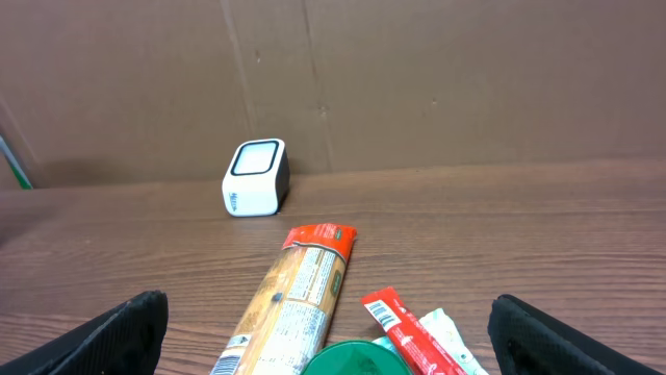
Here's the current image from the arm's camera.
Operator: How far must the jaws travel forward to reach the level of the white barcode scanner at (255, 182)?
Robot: 40.0 centimeters.
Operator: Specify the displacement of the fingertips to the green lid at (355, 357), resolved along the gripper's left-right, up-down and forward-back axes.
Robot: Right 1.4 centimeters / down 9.9 centimeters / forward 6.3 centimeters.
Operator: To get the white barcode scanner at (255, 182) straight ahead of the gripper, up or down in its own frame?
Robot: Down.
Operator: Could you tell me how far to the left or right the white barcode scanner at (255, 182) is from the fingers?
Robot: Left 11.7 centimeters.
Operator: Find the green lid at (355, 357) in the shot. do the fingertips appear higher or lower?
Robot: Higher.
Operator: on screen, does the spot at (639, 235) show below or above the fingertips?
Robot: Above.
